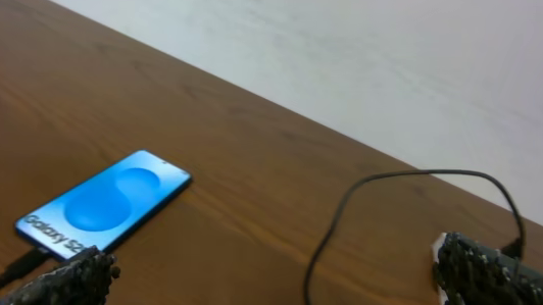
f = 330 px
Distance between the point at [128, 173] and the point at [310, 210] please
(in cm) roughly 21.5 cm
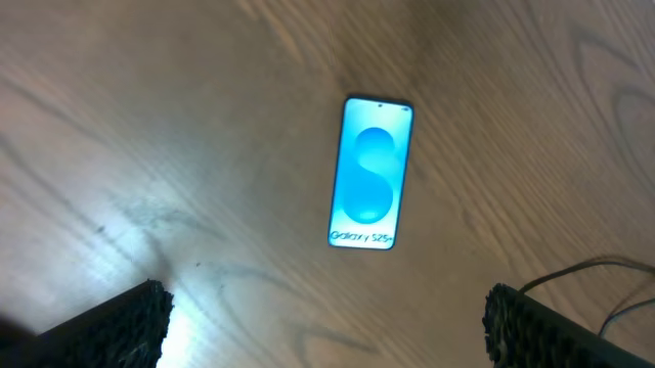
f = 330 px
Distance between the point at [506, 292] and the point at [189, 172] please
(in cm) roughly 30.1 cm
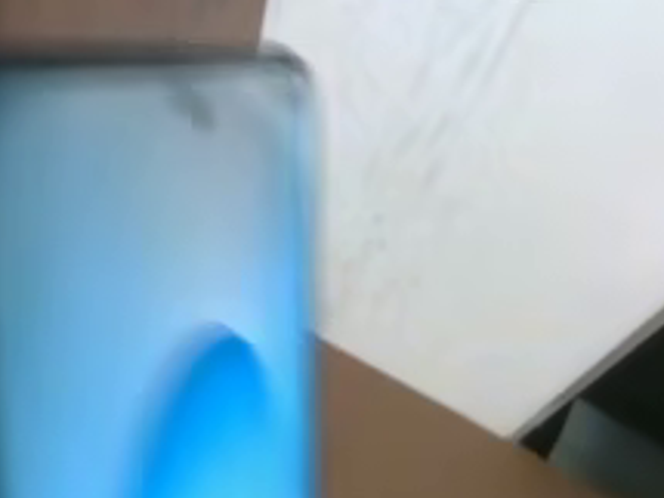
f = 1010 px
Distance between the point at [267, 143] and the point at [143, 388] please
(in cm) roughly 3.5 cm
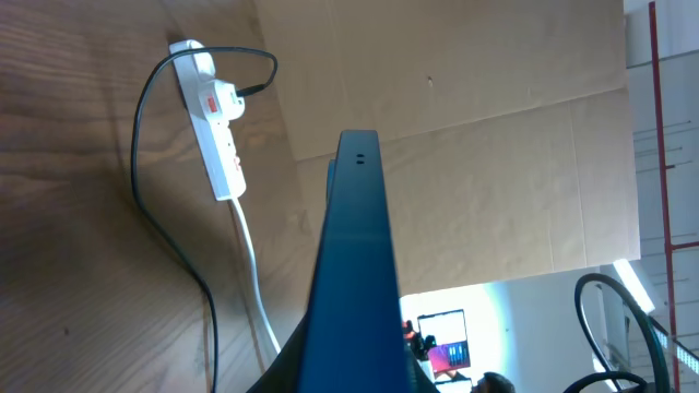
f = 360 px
Distance between the point at [215, 138] and the point at [156, 40] please
(in cm) roughly 12.8 cm
